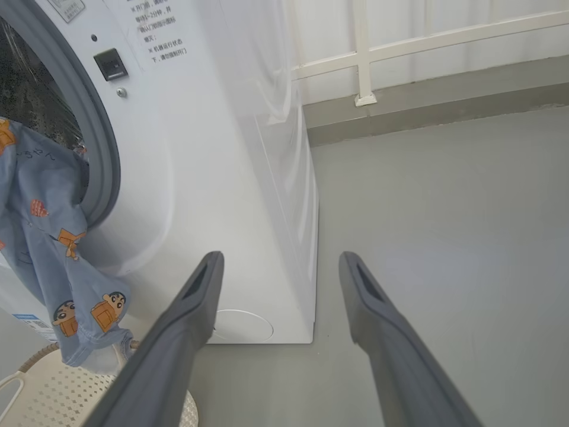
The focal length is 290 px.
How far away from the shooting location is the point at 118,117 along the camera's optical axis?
254 millimetres

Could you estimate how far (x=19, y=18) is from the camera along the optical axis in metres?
0.203

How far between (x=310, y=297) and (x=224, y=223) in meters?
0.244

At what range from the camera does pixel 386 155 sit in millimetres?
823

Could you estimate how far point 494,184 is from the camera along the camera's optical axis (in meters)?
0.644

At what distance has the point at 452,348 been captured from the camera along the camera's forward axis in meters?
0.418

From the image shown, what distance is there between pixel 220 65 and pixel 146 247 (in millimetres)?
241

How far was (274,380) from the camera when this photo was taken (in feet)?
1.458

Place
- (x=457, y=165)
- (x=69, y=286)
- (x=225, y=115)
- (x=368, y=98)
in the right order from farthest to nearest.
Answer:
(x=368, y=98) → (x=457, y=165) → (x=69, y=286) → (x=225, y=115)

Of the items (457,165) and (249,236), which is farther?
(457,165)

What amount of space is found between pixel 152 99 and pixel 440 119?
867mm

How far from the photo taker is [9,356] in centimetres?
59.5

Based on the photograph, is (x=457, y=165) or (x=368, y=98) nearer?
(x=457, y=165)

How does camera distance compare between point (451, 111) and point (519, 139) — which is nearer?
point (519, 139)

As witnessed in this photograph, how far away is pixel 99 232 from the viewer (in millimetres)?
358

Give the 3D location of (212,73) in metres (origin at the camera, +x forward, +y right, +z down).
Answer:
(0.204, -0.052, -0.101)

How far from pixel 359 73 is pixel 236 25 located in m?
0.764

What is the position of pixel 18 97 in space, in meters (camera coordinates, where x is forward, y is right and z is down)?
(0.523, -0.525, -0.230)

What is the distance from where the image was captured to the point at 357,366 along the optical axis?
1.413ft

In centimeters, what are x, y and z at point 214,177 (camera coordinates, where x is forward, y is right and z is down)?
(26.2, -6.4, -3.4)

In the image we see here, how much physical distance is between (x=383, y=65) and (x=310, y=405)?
95.7 centimetres

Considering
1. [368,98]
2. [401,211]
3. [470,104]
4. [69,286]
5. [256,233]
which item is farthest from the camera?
[368,98]

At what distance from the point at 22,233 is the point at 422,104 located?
956 mm
